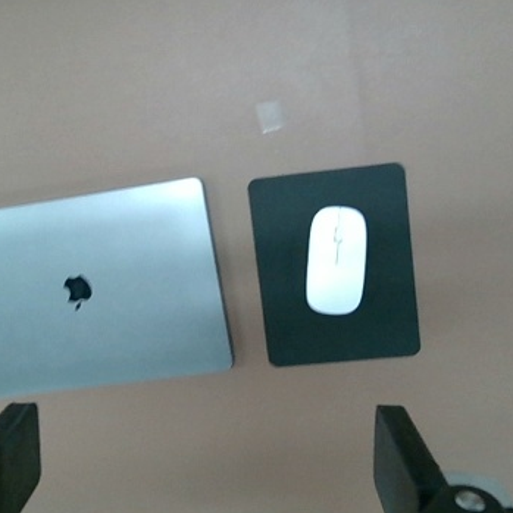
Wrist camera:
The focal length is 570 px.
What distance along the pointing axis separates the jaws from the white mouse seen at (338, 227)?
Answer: approximately 41.5 cm
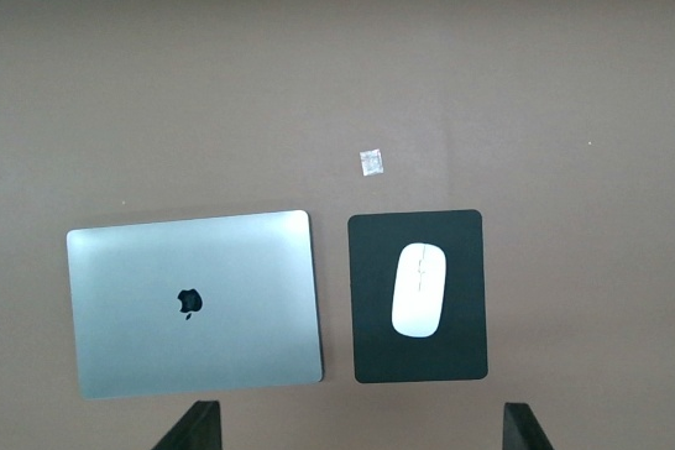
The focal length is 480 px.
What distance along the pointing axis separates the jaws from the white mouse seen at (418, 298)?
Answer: approximately 39.8 cm
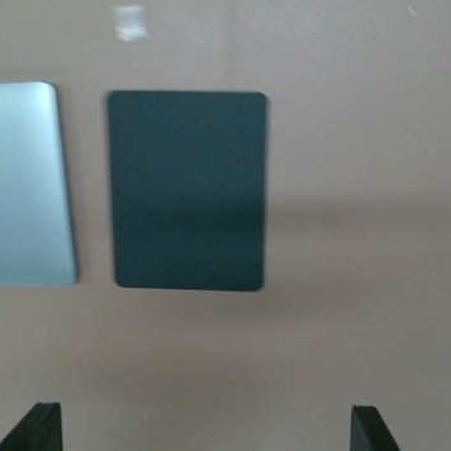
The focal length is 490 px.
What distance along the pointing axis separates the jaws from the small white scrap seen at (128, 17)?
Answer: approximately 32.5 cm
